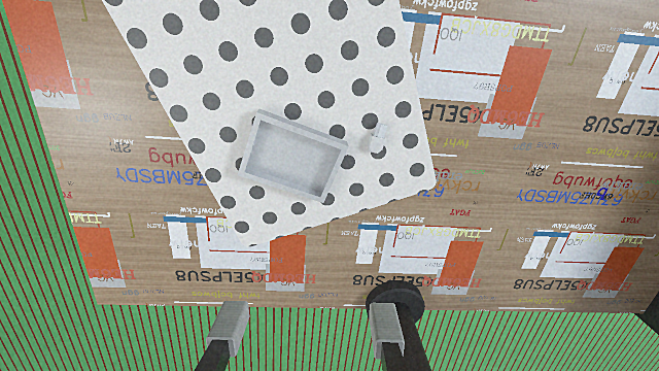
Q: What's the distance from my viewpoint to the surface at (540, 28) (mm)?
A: 339 millimeters, roughly.
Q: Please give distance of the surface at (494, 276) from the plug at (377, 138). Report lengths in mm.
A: About 306 millimeters apart.
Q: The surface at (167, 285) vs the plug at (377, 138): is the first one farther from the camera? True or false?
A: True
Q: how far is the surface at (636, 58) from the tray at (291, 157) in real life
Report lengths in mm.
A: It's about 410 millimeters.
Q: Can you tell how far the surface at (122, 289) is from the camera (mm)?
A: The camera is 460 millimeters from the surface at (122, 289).
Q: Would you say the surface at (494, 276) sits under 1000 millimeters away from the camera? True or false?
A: True
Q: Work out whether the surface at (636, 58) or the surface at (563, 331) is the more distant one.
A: That's the surface at (563, 331).
